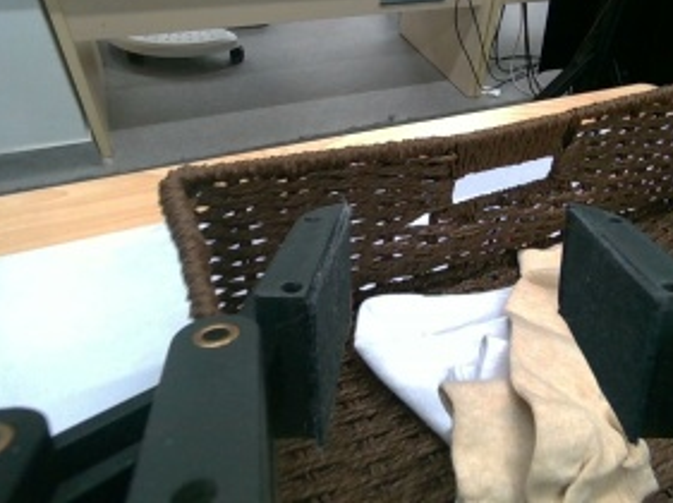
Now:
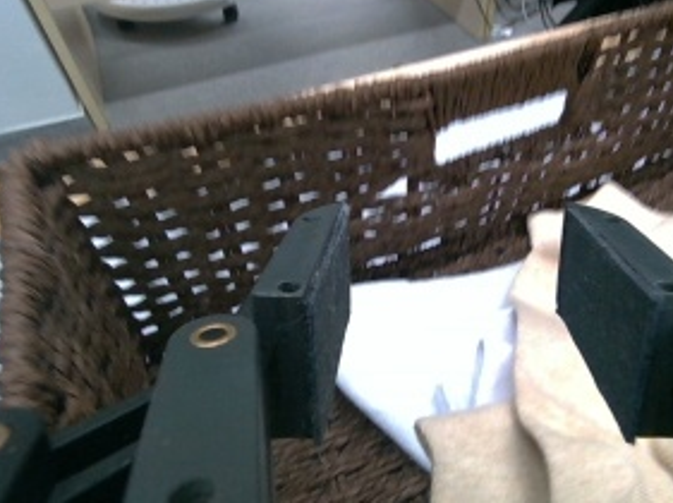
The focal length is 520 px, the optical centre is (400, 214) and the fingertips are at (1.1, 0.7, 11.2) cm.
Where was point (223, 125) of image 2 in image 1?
[311, 164]
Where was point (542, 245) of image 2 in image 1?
[530, 272]
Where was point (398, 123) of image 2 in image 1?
[429, 171]
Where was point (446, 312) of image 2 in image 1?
[453, 320]
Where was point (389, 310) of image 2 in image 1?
[407, 316]
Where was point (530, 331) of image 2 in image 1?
[522, 330]
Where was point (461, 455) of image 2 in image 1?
[472, 408]
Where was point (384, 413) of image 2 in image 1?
[408, 387]
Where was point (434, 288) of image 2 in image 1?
[443, 302]
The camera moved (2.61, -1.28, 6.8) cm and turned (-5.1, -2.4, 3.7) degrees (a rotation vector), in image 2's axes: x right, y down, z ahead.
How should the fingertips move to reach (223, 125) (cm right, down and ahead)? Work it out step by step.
Match in image 1: (311, 164)
Lens distortion: small
Corrected for the turn = (311, 164) rotated by (5.1, 2.4, -3.7) degrees = (328, 122)
Disparity in x = 328 - 223 = 105 px
Pixels from centre = 328 - 400 = -72 px
Depth = (focal length × move right - pixels from centre × move ahead) / disparity = (520 × 2.61 - (-72) × 6.8) / 105 = (1357.2 - (-489.6)) / 105 = 1846.8 / 105 = 17.6 cm
Right of the camera = (x - centre x) × depth / focal length = (223 - 400) × 17.6 / 520 = -6.0 cm
Down from the camera = (y - centre y) × depth / focal length = (125 - 214) × 17.6 / 520 = -3.0 cm
From the fingertips = (right, down, depth) - fingertips = (-6.0, -3.0, 17.6) - (1.1, 0.7, 11.2) = (-7.1, -3.7, 6.4) cm
Between the fingers? no
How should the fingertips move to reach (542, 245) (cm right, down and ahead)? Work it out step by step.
Match in image 1: (530, 272)
Lens distortion: small
Corrected for the turn = (530, 272) rotated by (5.1, 2.4, -3.7) degrees = (555, 217)
Disparity in y = 217 - 245 = -28 px
Pixels from centre = 217 - 214 = 3 px
Depth = (focal length × move down - pixels from centre × move ahead) / disparity = (520 × (-1.28) - 3 × 6.8) / (-28) = (-665.6 - 20.4) / (-28) = -686 / (-28) = 24.5 cm
Right of the camera = (x - centre x) × depth / focal length = (542 - 400) × 24.5 / 520 = 6.7 cm
Down from the camera = (y - centre y) × depth / focal length = (245 - 214) × 24.5 / 520 = 1.5 cm
From the fingertips = (right, down, depth) - fingertips = (6.7, 1.5, 24.5) - (1.1, 0.7, 11.2) = (5.6, 0.8, 13.3) cm
Between the fingers? no
